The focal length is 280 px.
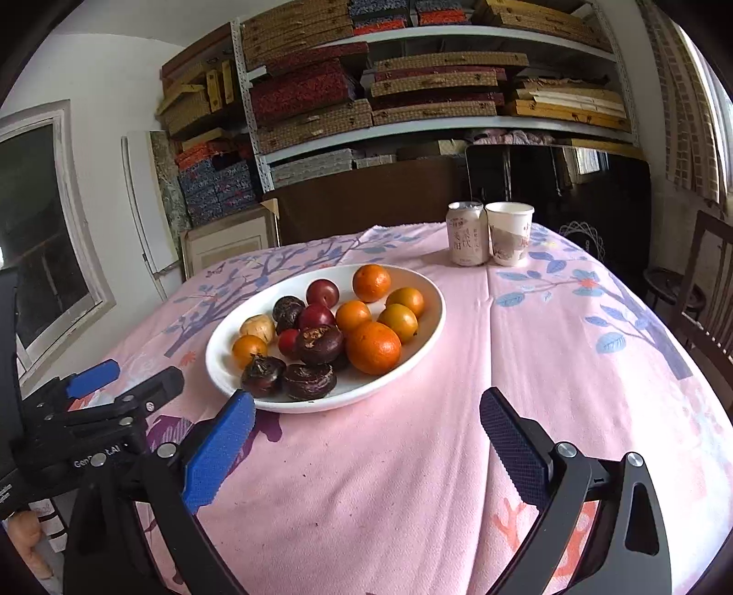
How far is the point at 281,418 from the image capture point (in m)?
0.22

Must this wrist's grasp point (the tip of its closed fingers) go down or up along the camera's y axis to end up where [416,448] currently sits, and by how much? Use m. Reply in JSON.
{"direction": "down", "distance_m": 0.056}

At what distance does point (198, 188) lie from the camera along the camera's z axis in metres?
1.29

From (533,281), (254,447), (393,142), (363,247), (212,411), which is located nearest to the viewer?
(254,447)

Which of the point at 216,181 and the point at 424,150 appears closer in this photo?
the point at 424,150

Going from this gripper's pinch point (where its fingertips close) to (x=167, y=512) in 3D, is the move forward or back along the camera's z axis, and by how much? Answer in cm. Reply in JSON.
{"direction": "back", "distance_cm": 8.9}

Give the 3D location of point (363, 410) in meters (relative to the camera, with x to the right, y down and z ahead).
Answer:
(-0.004, 0.078, 0.214)

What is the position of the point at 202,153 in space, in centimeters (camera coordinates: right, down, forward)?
(-93.8, -89.7, 120.6)

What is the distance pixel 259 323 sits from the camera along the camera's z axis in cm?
28.5

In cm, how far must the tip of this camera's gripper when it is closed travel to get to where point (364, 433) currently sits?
8.5

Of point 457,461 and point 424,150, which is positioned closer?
point 457,461

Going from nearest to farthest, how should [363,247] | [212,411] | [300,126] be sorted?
[212,411], [363,247], [300,126]

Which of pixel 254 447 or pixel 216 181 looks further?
pixel 216 181

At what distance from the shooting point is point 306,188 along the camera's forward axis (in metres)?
1.17

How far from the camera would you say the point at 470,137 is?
3.429ft

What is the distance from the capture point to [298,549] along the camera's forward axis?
120 mm

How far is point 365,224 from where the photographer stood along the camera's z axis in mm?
1182

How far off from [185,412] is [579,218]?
136.6cm

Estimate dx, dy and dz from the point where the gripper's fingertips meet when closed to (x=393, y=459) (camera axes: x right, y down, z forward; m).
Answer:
(0.016, 0.062, 0.041)

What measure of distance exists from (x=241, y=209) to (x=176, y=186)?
546 mm

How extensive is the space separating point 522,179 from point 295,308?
1.03 meters

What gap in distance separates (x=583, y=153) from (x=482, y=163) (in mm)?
483

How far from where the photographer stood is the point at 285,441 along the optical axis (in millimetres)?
197

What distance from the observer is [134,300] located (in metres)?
1.07

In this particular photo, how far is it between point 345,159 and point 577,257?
1.08 m

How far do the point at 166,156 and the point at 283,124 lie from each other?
816 millimetres

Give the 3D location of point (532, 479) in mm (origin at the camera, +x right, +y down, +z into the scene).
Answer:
(48, 50, 62)
